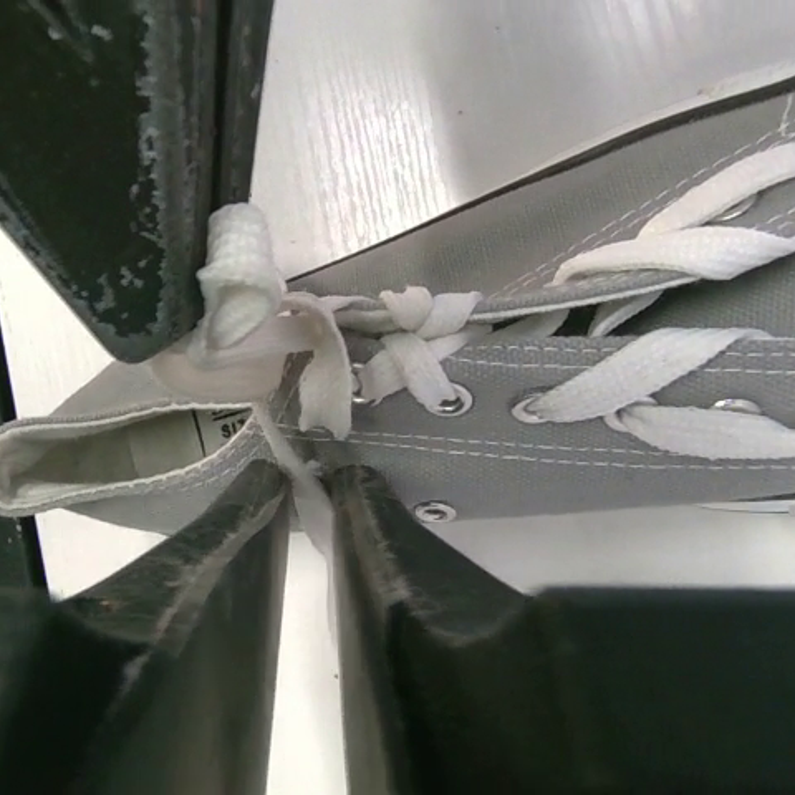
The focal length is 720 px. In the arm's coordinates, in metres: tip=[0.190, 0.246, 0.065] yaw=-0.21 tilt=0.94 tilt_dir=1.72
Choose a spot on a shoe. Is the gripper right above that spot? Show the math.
Shoe: pixel (708, 327)
Where the gripper would land: (307, 482)
Error right in the picture ≈ 0.074 m
Error up in the picture ≈ 0.031 m
Picture right, in the arm's axes = (cos(yaw), sin(yaw)) = (cos(-0.21), sin(-0.21)) = (0.978, -0.208)
Picture up, in the arm's axes = (-sin(yaw), cos(yaw)) = (0.208, 0.978)
Move = error right · picture right + error up · picture up = 0.074 · (0.978, -0.208) + 0.031 · (0.208, 0.978) = (0.079, 0.015) m
Goal = tip + move = (0.190, 0.246) + (0.079, 0.015) = (0.269, 0.261) m
Distance to move = √(0.079² + 0.015²) = 0.080 m
Lined up (within 0.02 m)? 0.080 ≥ 0.02, so no
